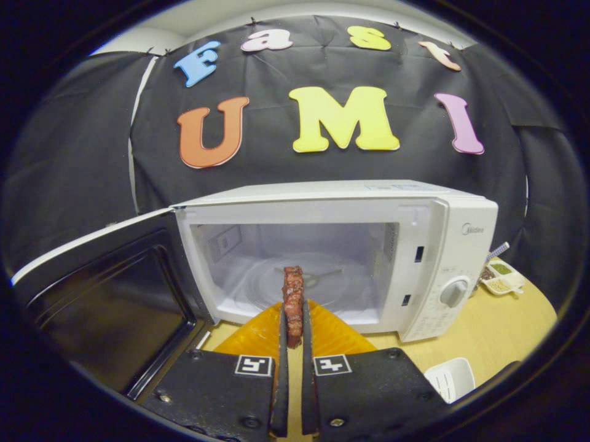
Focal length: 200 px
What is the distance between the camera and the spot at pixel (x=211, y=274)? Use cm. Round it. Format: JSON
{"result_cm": 32}

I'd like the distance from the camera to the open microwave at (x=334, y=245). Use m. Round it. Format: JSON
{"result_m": 0.50}

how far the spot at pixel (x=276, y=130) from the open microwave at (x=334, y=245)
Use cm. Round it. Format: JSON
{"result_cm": 48}

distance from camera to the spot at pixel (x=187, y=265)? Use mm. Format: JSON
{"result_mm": 271}

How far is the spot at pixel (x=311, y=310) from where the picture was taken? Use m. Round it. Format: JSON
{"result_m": 0.13}

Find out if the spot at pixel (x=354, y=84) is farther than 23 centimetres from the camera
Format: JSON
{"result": true}

